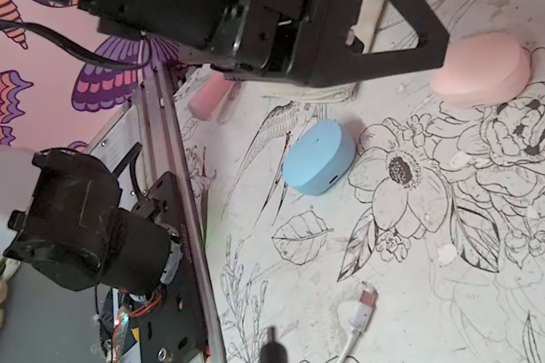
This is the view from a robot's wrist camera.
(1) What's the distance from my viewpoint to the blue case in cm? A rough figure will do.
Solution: 36cm.
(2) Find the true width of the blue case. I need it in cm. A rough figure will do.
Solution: 6cm.
